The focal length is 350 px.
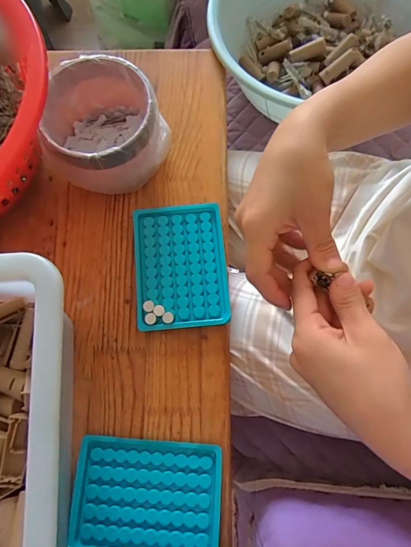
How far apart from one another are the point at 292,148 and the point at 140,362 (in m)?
0.25

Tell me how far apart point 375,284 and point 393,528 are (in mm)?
233

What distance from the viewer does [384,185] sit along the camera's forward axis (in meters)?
0.40

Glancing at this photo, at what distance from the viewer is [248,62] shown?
0.54m

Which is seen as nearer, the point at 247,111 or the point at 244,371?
the point at 244,371

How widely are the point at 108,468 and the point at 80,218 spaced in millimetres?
261

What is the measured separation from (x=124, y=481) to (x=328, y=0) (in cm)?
70.3

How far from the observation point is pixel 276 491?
422 mm

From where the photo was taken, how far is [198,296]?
371mm

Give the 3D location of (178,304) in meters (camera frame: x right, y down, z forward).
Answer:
(-0.028, 0.032, 0.369)

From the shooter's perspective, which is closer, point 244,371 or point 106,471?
point 106,471

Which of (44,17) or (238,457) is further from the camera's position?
(44,17)

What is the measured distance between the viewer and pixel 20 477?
0.26 meters

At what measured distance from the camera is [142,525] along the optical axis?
32.5cm

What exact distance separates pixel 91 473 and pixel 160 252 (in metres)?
0.22

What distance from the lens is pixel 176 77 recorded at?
44.0cm

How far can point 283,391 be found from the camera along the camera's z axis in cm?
38.1

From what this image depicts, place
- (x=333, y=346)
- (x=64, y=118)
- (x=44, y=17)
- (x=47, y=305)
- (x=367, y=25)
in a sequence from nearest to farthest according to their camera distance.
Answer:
1. (x=333, y=346)
2. (x=47, y=305)
3. (x=64, y=118)
4. (x=367, y=25)
5. (x=44, y=17)

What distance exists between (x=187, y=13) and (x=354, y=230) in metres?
0.54

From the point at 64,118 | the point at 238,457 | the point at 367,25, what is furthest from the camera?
the point at 367,25

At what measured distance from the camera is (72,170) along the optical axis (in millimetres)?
352

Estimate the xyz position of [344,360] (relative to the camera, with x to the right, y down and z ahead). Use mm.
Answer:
(84, 53, 218)

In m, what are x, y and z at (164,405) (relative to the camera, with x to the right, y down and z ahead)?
(-0.040, 0.130, 0.353)
